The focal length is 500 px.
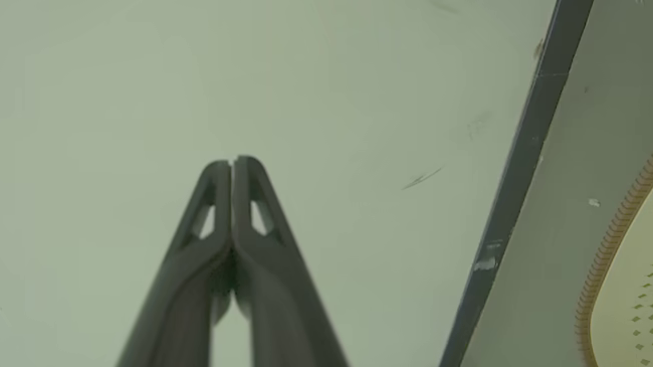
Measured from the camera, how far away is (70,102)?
0.523 metres

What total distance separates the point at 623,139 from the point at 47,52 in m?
0.648

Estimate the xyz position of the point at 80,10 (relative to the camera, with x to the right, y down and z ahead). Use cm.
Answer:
(-24.7, -17.8, 46.2)

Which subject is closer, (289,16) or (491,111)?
(289,16)

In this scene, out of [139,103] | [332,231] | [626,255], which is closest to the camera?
[626,255]

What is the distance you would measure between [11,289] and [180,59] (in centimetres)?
45.5

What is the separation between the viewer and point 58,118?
1.742 ft

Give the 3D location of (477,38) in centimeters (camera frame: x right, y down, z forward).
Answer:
(17.5, -17.1, 62.8)

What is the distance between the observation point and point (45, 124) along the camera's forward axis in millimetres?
530

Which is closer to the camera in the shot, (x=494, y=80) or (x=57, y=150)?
(x=57, y=150)

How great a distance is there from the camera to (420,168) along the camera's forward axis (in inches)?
29.54

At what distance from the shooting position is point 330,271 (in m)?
0.858

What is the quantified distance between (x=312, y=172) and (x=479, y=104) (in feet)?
0.754

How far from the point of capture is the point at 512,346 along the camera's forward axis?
91.5 centimetres

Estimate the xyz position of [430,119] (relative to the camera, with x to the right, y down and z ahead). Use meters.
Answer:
(0.133, -0.085, 0.692)

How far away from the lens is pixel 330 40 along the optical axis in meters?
0.572

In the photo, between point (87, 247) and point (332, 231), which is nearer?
point (87, 247)

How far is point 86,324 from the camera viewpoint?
2.556ft

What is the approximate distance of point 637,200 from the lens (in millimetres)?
440

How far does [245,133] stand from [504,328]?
1.908ft

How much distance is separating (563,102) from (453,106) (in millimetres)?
142

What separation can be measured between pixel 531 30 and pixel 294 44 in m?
0.285

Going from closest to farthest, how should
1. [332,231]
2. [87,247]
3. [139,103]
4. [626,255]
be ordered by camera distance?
1. [626,255]
2. [139,103]
3. [87,247]
4. [332,231]
